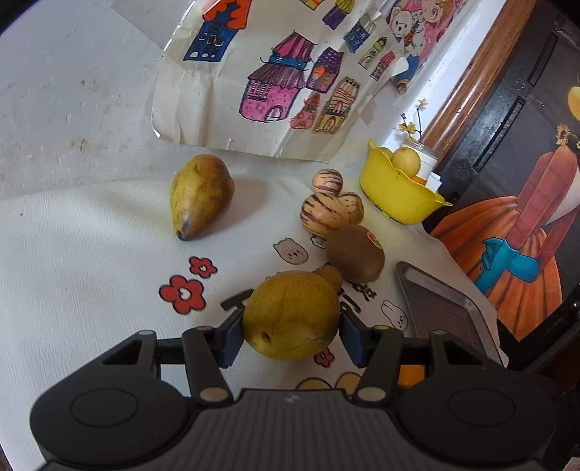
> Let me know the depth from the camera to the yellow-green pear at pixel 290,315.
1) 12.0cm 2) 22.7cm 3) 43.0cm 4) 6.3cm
1
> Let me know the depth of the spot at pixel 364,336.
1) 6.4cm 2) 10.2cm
2
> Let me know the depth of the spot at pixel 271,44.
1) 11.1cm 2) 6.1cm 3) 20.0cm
3
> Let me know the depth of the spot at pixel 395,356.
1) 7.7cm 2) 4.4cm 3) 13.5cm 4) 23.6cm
1
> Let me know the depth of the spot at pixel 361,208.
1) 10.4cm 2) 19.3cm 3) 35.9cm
3
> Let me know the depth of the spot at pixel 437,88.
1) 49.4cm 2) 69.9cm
1
